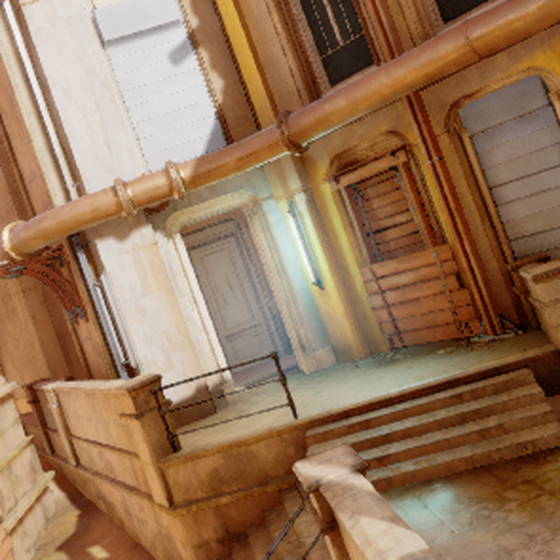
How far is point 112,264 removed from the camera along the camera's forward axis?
34.2 feet

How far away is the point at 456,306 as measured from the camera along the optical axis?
9723 mm

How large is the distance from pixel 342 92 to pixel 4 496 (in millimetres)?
9655

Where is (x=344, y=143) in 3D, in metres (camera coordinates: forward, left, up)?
(10.16, -1.07, 2.33)

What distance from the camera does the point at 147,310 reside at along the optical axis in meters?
10.5

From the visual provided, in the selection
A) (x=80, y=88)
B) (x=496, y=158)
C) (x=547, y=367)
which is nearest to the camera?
(x=547, y=367)

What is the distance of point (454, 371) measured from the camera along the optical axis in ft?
27.2

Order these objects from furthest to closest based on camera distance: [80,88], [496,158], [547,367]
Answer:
[80,88]
[496,158]
[547,367]

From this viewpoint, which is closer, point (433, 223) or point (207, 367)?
point (433, 223)

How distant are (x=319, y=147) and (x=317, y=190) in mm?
777

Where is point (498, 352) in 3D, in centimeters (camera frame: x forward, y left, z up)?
(858, -298, -96)

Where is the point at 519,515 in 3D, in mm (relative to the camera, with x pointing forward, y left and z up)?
(5872, -2189, -2142)

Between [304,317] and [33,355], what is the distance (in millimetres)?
10965

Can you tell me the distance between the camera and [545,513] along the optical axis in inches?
227

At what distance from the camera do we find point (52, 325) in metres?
18.6

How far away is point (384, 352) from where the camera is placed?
10.8m

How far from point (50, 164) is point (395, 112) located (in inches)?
240

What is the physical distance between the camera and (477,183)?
30.2 ft

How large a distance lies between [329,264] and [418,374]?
109 inches

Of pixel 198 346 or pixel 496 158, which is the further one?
pixel 198 346

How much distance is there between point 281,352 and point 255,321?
2.95 ft

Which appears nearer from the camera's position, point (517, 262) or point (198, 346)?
point (517, 262)

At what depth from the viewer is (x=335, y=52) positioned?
10.4 metres
